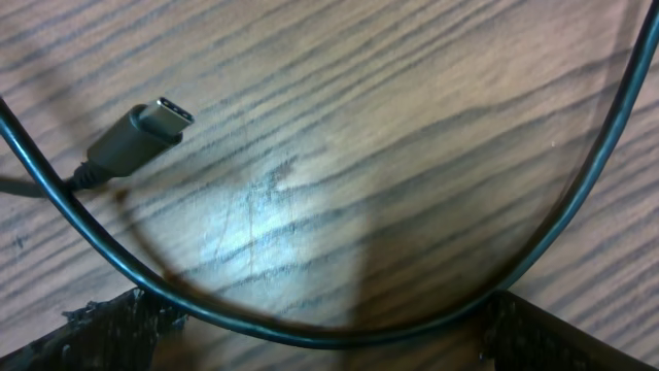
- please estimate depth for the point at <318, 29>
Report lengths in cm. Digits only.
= 11.4
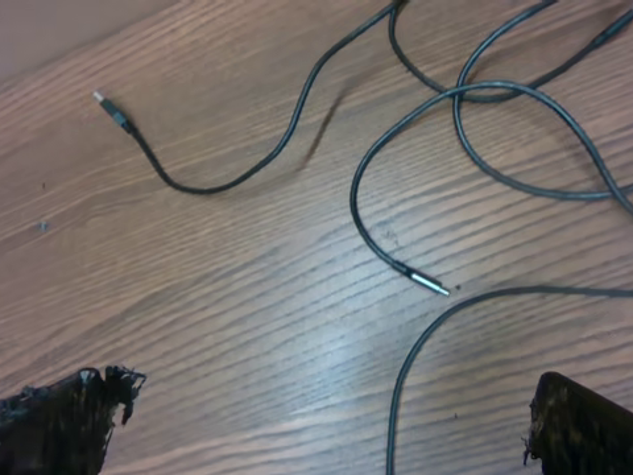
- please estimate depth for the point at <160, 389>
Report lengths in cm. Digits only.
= 33.3
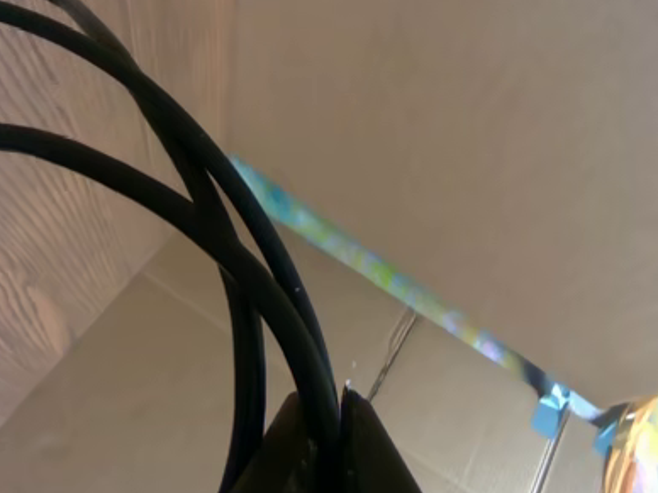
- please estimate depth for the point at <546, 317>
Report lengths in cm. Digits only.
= 79.0
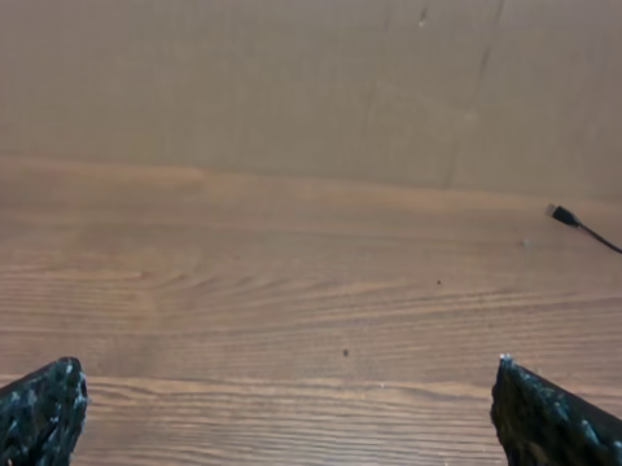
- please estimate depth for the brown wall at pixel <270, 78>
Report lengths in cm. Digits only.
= 56.0
